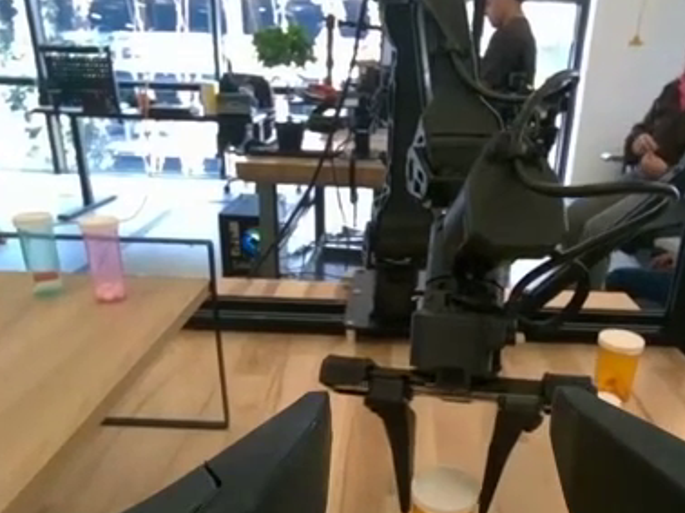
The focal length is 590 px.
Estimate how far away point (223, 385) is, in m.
0.580
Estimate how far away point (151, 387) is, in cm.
62.0
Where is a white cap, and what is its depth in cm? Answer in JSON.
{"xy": [446, 488], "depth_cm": 38.6}
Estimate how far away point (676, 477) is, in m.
0.069
